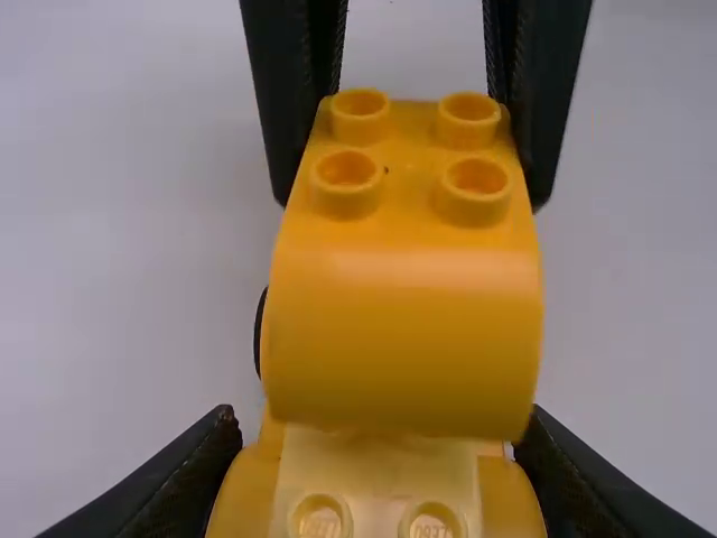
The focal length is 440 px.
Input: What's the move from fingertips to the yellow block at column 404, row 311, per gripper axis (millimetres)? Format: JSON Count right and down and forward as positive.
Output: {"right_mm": 4, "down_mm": -46, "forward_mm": -26}
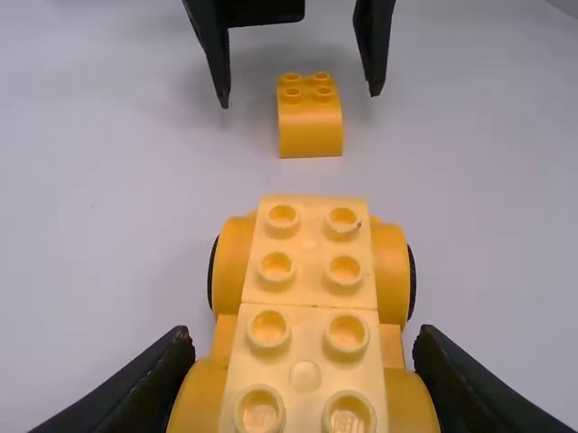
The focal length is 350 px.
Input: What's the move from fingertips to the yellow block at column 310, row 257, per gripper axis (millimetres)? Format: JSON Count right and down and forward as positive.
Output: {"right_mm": 3, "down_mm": -25, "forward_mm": 5}
